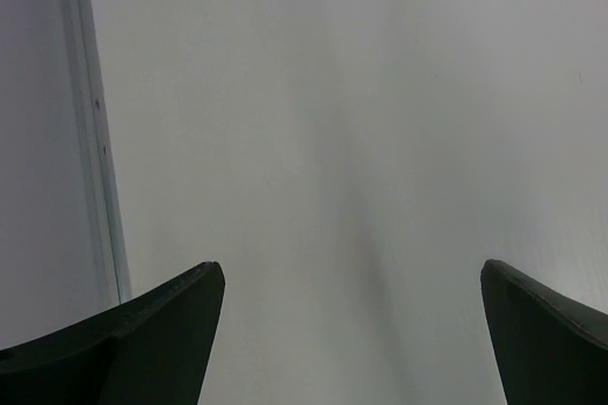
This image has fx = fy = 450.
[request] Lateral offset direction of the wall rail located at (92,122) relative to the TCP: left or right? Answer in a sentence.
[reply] That's left.
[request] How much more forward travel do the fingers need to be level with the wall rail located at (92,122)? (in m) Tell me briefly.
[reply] 0.238m forward.
